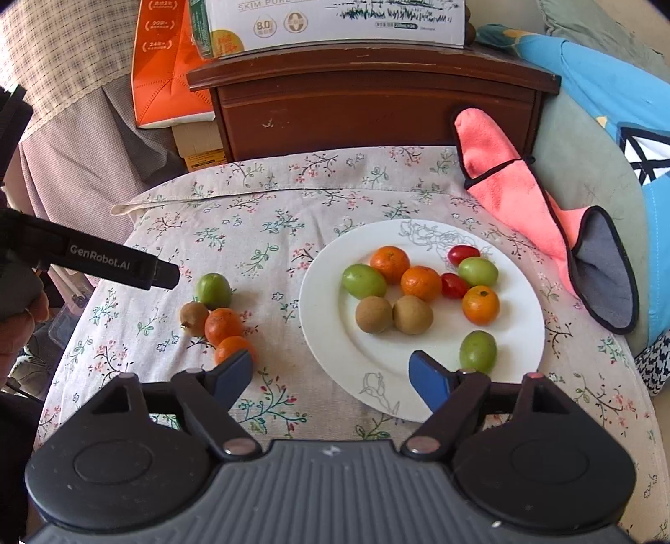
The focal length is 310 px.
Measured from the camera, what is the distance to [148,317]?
269mm

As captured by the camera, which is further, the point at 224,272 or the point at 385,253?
the point at 224,272

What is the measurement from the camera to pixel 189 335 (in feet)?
0.829

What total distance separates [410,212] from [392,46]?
0.219 m

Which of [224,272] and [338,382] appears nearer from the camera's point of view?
[338,382]

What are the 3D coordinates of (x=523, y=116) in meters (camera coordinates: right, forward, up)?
(0.279, 0.340, 0.239)

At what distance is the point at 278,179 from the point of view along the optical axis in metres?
0.395

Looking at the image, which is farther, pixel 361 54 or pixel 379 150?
pixel 379 150

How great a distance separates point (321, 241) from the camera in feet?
1.052

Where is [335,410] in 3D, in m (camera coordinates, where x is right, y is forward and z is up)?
(0.003, 0.199, -0.087)

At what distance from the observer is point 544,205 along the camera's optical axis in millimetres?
293

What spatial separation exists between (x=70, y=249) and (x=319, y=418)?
0.184 metres

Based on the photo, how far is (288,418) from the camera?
0.649 ft

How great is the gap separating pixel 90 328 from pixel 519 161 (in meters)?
0.546

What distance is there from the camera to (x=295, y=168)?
0.387 m

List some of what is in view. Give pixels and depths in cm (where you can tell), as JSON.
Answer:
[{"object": "dark wooden cabinet", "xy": [368, 109], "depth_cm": 36.1}, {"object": "brown fruit", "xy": [194, 318], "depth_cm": 23.7}, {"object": "green fruit", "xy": [213, 290], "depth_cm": 25.3}, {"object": "white plate", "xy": [331, 334], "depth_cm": 22.9}, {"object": "blue cushion", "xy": [607, 104]}]

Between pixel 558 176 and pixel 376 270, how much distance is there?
32.3 centimetres

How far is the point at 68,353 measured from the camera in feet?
0.797
